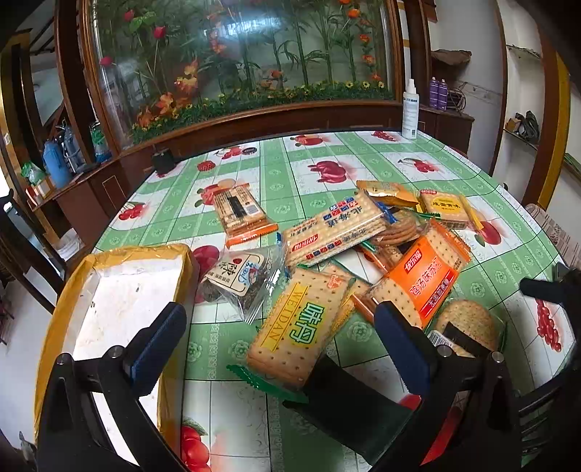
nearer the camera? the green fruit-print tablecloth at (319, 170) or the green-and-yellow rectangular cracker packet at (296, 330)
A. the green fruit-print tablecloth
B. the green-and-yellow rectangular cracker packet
B
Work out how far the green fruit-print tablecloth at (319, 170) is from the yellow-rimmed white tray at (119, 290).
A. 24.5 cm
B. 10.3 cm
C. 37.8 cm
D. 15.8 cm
C
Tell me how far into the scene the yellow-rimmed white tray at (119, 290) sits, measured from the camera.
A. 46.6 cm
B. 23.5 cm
B
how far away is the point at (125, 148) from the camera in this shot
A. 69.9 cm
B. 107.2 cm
B
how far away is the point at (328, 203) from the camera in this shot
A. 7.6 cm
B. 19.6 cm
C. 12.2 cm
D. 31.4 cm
D
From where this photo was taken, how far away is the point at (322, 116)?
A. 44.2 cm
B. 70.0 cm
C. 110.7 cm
C
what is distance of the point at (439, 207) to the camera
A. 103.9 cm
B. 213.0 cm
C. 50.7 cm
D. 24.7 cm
D
